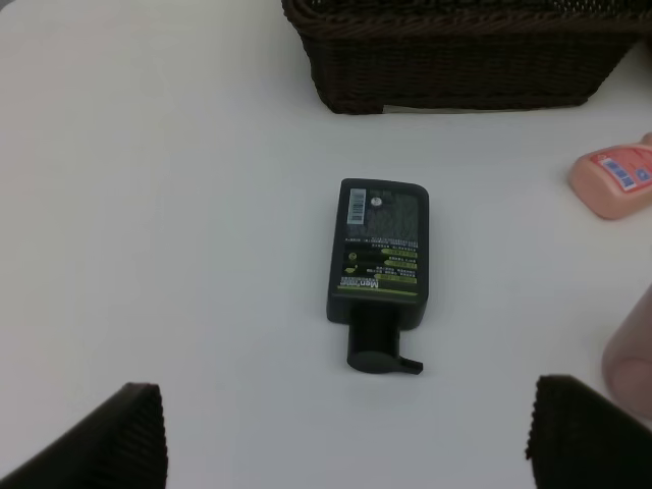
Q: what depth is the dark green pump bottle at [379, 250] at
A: 16.0 in
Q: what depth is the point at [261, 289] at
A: 16.7 in
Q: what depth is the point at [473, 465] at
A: 14.2 in
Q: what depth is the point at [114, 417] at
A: 4.0 in
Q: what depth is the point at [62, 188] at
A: 18.5 in
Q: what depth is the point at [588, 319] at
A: 16.6 in
